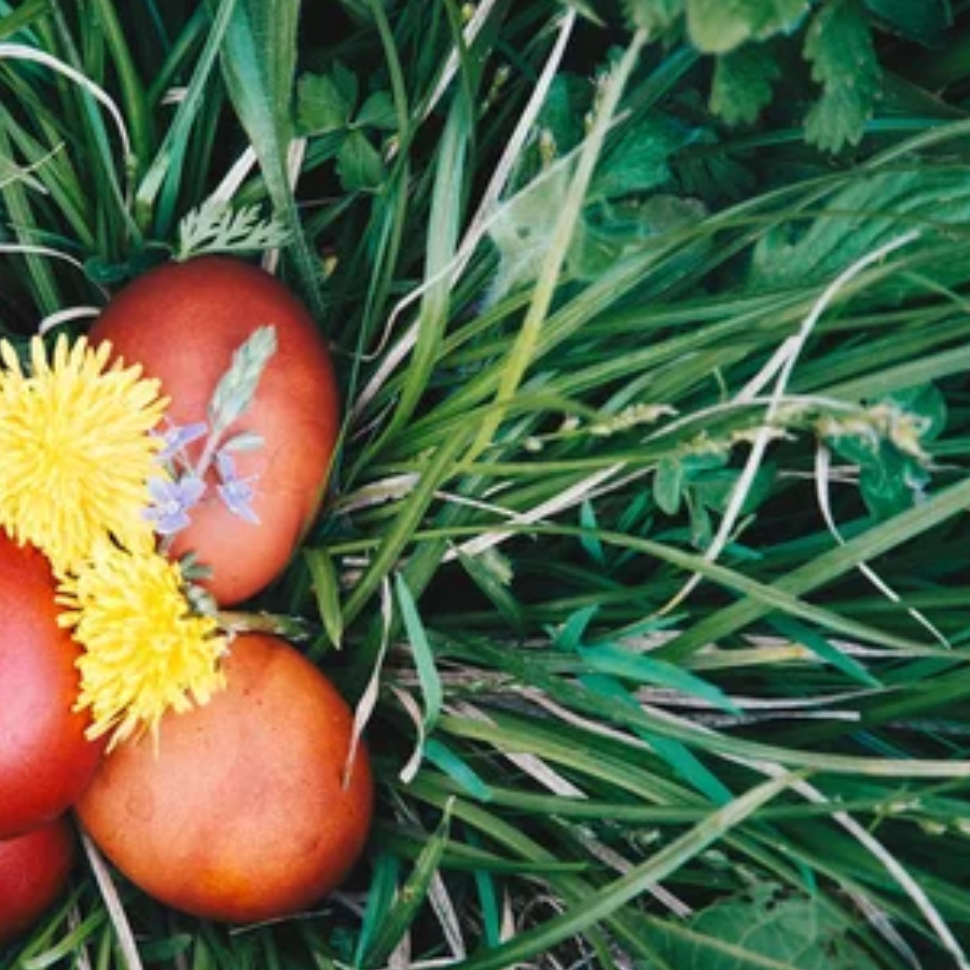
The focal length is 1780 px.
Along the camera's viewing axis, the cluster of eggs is 268 millimetres out.
